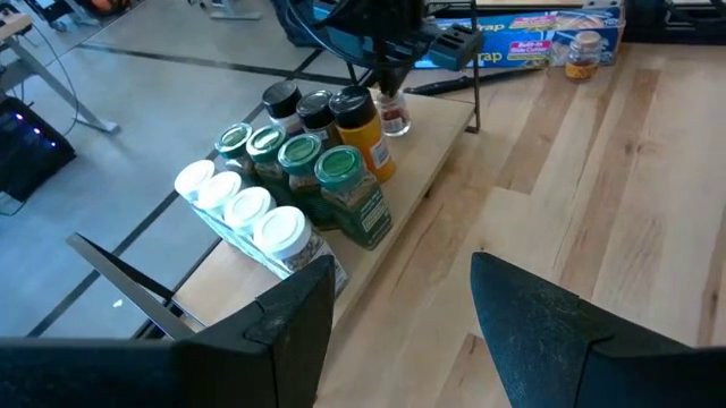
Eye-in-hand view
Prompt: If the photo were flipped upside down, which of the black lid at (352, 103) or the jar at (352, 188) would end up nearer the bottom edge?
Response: The black lid

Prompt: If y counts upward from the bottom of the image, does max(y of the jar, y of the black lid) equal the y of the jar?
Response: No

